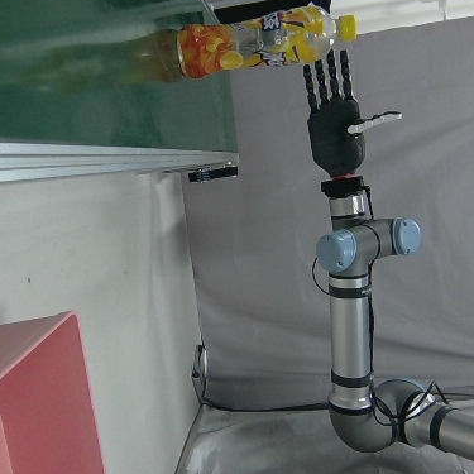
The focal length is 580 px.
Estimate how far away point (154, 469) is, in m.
1.122
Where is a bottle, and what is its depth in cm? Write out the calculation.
Location: (298, 34)
Opposite edges: (263, 16), (271, 65)
Span in pixels = sqrt((271 - 263)**2 + (65 - 16)**2) = 50 px
Actual span ~ 6.6 cm
Depth = focal length * actual span / span in pixels = 580 * 6.6 / 50 = 76.6 cm
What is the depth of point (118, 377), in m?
0.973
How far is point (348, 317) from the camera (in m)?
1.129
